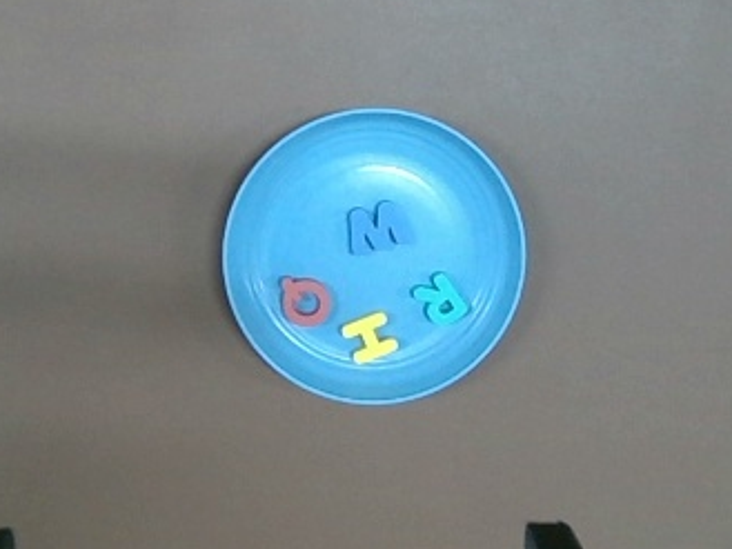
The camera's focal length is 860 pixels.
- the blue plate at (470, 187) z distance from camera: 56.7cm
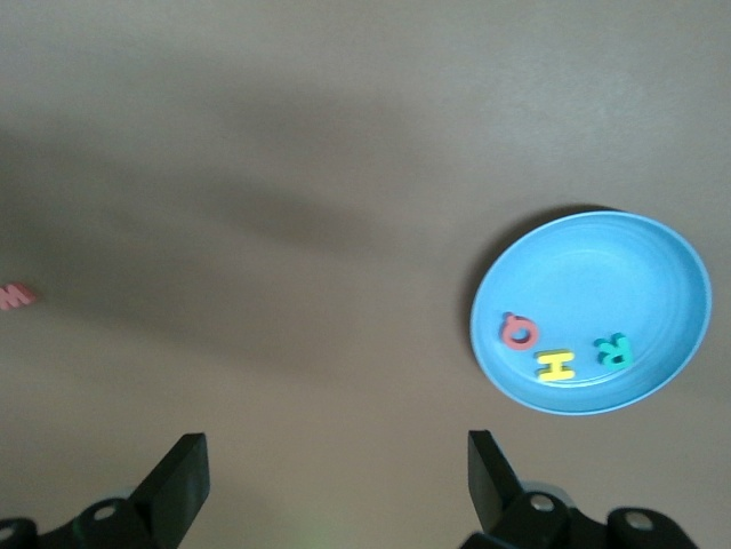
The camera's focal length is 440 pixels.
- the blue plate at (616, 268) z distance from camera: 38.0cm
